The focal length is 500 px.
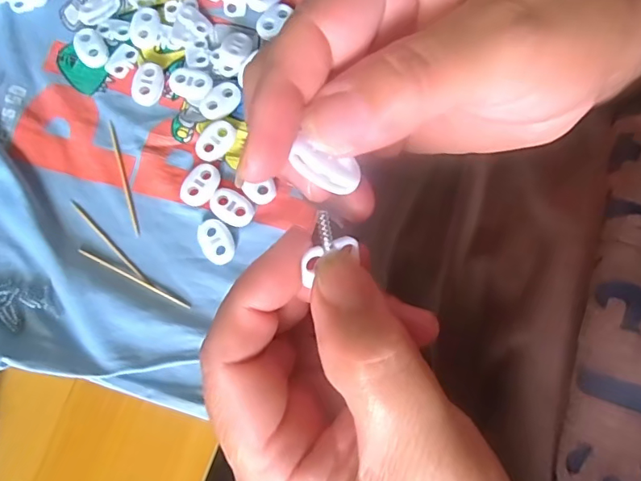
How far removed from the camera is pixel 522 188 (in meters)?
0.206

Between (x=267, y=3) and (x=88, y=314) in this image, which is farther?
(x=267, y=3)

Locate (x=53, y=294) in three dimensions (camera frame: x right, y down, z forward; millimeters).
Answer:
(-128, 26, 234)

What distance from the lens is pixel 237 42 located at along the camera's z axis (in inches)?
10.15

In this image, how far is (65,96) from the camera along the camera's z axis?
254 mm

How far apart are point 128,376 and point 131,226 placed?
7.1 centimetres

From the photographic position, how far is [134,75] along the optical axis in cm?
25.8

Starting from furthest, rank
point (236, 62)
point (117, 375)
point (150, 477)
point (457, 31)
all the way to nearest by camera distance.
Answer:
point (150, 477), point (236, 62), point (117, 375), point (457, 31)

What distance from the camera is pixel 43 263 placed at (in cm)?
23.4

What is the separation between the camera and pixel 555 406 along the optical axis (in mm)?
171

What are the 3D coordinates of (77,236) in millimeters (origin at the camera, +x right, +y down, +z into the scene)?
(-119, -2, 240)

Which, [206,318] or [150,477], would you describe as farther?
[150,477]

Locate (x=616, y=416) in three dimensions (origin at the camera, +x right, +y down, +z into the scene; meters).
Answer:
(0.083, 0.049, 0.146)

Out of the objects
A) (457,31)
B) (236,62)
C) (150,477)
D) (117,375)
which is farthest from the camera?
(150,477)

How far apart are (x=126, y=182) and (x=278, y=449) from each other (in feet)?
0.555

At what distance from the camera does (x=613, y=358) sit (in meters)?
0.149

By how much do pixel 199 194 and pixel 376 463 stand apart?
0.159 metres

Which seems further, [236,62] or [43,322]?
[236,62]

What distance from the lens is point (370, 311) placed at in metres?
0.132

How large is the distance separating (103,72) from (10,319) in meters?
0.132

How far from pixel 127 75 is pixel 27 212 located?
8.6 cm

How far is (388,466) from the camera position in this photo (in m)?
0.125

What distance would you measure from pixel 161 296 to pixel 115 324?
2.4 cm
